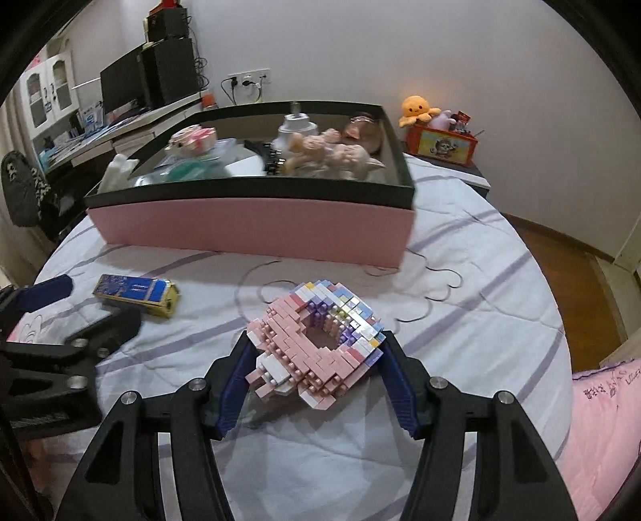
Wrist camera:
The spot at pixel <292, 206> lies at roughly 130 millimeters from the camera.
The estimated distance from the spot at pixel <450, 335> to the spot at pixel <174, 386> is 149 millimeters.
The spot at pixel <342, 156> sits 170 millimeters from the camera.
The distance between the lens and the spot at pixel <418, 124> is 872 millimeters.
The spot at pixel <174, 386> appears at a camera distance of 103 millimeters.
